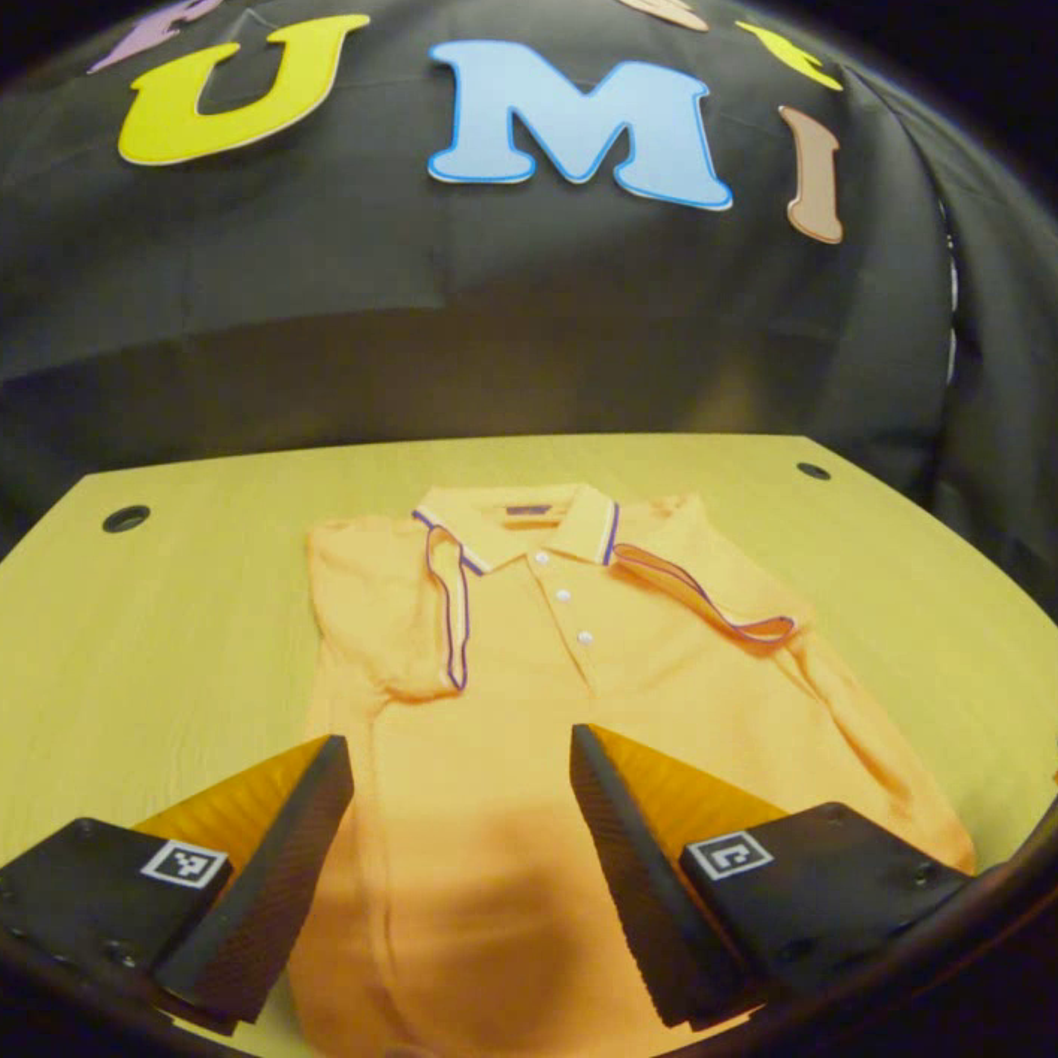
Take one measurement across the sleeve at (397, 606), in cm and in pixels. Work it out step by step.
True size ≈ 9.0 cm
Edges: (317, 622), (446, 597)
Size in the image = sqrt((446 - 317)^2 + (622 - 597)^2) = 131 px
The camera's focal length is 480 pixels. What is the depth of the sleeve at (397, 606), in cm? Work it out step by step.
Distance = focal length * true size / size in the image = 480 * 9.0 / 131 = 33.0 cm
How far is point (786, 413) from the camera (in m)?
0.624
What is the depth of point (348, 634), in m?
0.293
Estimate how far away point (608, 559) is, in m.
0.359
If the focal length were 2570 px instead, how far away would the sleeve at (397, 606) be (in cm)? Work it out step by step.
Distance = focal length * true size / size in the image = 2570 * 9.0 / 131 = 176.6 cm
